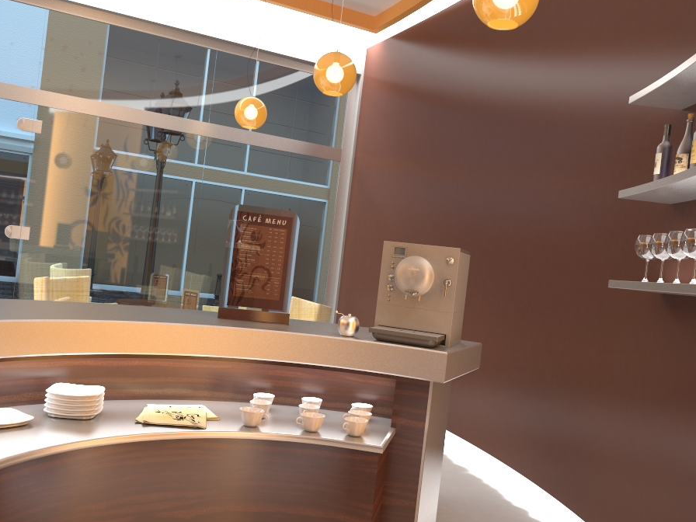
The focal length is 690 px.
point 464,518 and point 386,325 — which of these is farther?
point 464,518

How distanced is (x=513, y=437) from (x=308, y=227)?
371 centimetres

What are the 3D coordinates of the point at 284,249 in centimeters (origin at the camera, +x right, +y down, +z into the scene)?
(-23, -4, 251)

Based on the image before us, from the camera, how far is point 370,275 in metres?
7.16

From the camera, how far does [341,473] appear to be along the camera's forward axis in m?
2.06

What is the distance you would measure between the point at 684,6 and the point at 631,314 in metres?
1.52

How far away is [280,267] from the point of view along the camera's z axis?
2.51 m

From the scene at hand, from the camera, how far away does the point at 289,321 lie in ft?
8.61

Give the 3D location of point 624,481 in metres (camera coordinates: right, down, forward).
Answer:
(1.36, 1.08, 3.39)

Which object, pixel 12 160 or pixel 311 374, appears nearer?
pixel 311 374

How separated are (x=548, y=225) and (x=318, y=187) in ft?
11.8

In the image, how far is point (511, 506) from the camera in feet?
13.7

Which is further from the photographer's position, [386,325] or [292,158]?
[292,158]

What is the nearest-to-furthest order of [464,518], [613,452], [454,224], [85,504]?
[85,504] < [613,452] < [464,518] < [454,224]

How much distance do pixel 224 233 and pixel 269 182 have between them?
2.46ft

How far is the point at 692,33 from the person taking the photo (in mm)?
3237

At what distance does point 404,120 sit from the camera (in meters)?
6.87

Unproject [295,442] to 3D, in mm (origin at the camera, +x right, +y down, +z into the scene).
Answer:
(-157, 543, 2059)

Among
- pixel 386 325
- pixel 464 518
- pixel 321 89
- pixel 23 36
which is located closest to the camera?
pixel 386 325

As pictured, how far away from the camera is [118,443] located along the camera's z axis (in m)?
1.84

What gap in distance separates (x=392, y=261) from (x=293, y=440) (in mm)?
722

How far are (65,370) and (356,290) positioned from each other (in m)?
5.39

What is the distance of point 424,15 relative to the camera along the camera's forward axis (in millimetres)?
6808
